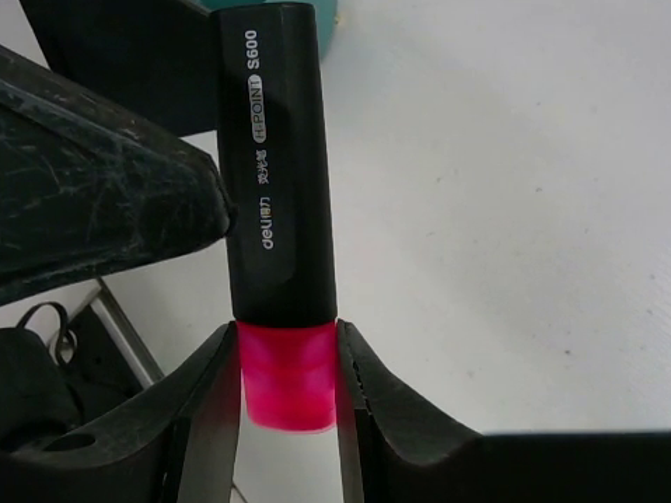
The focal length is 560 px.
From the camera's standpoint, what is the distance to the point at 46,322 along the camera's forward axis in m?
0.466

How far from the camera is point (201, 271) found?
43.3 cm

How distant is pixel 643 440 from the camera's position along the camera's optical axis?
0.034 m

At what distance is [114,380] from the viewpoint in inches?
16.70

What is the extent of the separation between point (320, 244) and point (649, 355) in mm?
257

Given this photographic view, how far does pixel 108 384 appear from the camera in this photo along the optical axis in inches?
16.46

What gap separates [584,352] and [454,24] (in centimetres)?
25.0

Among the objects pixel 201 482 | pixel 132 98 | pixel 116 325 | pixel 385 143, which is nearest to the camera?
pixel 201 482

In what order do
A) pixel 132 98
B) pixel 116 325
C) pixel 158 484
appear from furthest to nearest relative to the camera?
pixel 116 325 > pixel 132 98 > pixel 158 484

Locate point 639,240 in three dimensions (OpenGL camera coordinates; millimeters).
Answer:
(177, 6, -328)

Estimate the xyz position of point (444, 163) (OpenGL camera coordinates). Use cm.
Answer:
(7.5, 6.0, -38.6)

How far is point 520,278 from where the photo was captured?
0.346 meters

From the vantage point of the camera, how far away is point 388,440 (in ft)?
0.234

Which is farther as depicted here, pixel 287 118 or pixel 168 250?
pixel 287 118

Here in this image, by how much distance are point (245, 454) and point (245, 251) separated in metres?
0.283

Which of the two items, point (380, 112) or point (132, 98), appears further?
point (380, 112)

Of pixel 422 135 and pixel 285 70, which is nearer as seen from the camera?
pixel 285 70

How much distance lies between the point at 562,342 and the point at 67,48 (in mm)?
291

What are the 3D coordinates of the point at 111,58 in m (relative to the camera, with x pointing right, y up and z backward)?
(-0.069, 0.059, -0.168)

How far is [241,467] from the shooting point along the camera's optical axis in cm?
37.3

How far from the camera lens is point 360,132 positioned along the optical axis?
1.368 feet

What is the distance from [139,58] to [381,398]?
131 millimetres

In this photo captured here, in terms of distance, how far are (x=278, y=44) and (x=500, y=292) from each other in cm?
26.5
